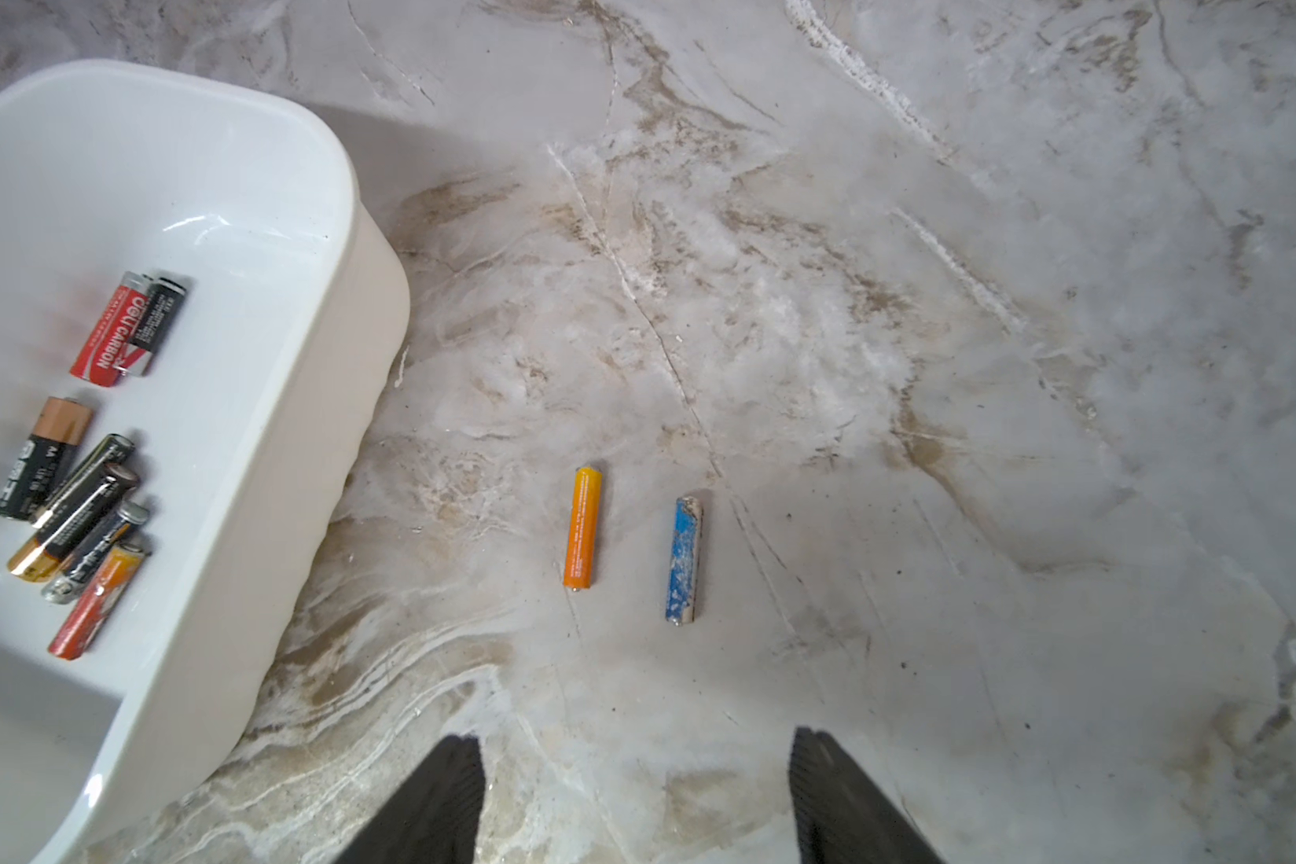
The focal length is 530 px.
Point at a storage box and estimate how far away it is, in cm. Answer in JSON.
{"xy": [320, 400], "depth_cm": 18.1}
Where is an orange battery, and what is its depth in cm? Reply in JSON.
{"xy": [583, 539], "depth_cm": 19.8}
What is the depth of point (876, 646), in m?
0.190
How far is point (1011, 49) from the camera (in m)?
0.240
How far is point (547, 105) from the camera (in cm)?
25.4
